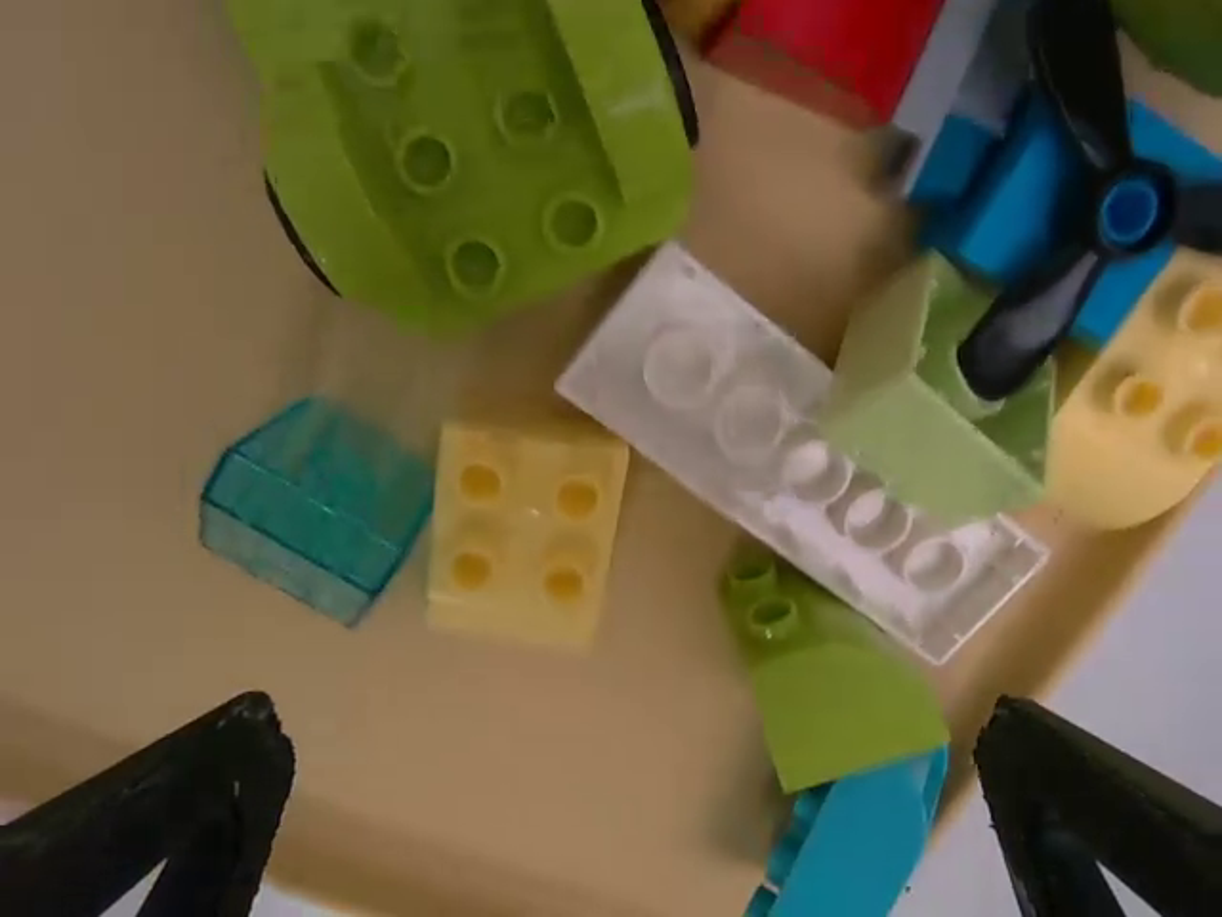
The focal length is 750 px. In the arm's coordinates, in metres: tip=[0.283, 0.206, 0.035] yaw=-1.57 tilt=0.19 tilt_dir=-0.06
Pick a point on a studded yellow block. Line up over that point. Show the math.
Studded yellow block: at (527, 497)
Spot straight below the gripper: (626, 550)
Error right in the picture ≈ -0.017 m
Error up in the picture ≈ 0.018 m
Picture right, in the arm's axes = (cos(yaw), sin(yaw)) = (cos(-1.57), sin(-1.57)) = (0.001, -1.000)
Picture up, in the arm's axes = (-sin(yaw), cos(yaw)) = (1.000, 0.001)
Move = error right × picture right + error up × picture up = -0.017 × (0.001, -1.000) + 0.018 × (1.000, 0.001) = (0.018, 0.017) m
Target = tip + move = (0.283, 0.206) + (0.018, 0.017) = (0.301, 0.223) m
Length of the move = √(0.018² + 0.017²) = 0.025 m
Lined up before moving (within 0.02 m)? 0.025 ≥ 0.02, so no
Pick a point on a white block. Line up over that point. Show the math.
White block: at (684, 371)
Spot straight below the gripper: (626, 550)
Error right in the picture ≈ 0.011 m
Error up in the picture ≈ 0.040 m
Picture right, in the arm's axes = (cos(yaw), sin(yaw)) = (cos(-1.57), sin(-1.57)) = (0.001, -1.000)
Picture up, in the arm's axes = (-sin(yaw), cos(yaw)) = (1.000, 0.001)
Move = error right × picture right + error up × picture up = 0.011 × (0.001, -1.000) + 0.040 × (1.000, 0.001) = (0.040, -0.011) m
Target = tip + move = (0.283, 0.206) + (0.040, -0.011) = (0.323, 0.195) m
Length of the move = √(0.040² + (-0.011)²) = 0.041 m
Lined up before moving (within 0.02 m)? 0.041 ≥ 0.02, so no
